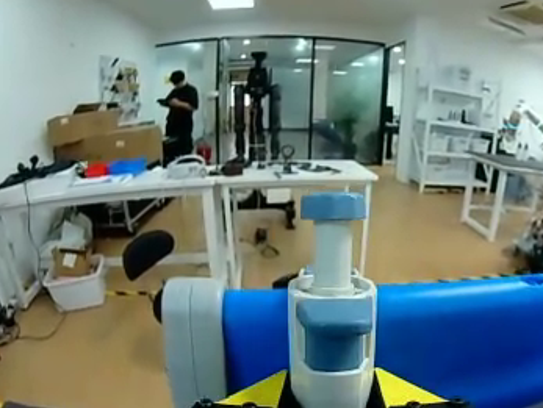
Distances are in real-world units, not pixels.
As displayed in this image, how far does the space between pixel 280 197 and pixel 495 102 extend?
11.453 ft

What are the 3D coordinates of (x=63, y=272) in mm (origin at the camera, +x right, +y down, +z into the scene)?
(-1313, 365, 1743)

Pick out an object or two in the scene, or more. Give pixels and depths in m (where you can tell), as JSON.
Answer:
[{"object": "pipette", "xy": [329, 329], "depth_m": 0.072}, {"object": "blue stand", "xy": [501, 335]}]

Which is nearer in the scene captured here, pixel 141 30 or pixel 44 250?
pixel 44 250

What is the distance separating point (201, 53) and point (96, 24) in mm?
2441

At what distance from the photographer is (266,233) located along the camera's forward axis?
9.429 feet

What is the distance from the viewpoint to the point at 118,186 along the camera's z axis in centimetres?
155.9

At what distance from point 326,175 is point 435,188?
10.746ft

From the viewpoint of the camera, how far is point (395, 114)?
5.56 metres

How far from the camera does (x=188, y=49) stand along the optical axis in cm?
533.8

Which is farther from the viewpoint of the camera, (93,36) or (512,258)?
(93,36)

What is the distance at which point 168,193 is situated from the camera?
1593 millimetres

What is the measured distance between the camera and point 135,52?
4406 millimetres

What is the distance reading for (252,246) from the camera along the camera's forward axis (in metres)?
2.65

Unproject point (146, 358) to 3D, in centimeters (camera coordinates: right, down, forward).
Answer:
(-64.7, 72.8, 143.2)

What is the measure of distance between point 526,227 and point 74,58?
16.198ft

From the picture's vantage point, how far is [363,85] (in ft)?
17.85

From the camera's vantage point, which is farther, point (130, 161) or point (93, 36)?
point (93, 36)
